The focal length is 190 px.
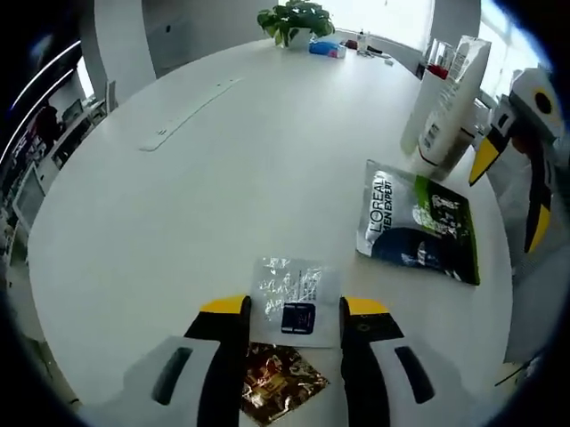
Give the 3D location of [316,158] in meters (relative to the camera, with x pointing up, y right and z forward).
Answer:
(0.059, 0.031, 0.198)

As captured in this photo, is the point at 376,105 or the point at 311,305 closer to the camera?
the point at 311,305

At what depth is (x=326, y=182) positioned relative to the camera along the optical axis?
18.0cm

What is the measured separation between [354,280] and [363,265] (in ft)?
0.05

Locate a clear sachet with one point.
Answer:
(287, 301)

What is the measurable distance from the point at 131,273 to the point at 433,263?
280mm

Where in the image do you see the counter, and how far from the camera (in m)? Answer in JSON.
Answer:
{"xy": [177, 222], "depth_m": 0.156}

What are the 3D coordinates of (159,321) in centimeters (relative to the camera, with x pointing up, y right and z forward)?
(-8.8, -10.4, 10.7)

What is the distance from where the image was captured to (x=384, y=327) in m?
0.06

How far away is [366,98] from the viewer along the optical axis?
1.001 feet

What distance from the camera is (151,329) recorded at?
10.2 cm

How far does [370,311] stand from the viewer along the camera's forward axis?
7.9 cm

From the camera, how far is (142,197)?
0.568 ft

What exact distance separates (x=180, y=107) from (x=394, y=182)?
40.2cm

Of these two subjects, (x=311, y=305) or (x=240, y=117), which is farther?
(x=240, y=117)

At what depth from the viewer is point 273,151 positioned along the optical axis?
0.20 metres

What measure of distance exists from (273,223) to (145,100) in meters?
0.60

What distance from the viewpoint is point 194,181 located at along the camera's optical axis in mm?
183

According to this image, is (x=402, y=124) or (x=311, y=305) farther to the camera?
(x=402, y=124)
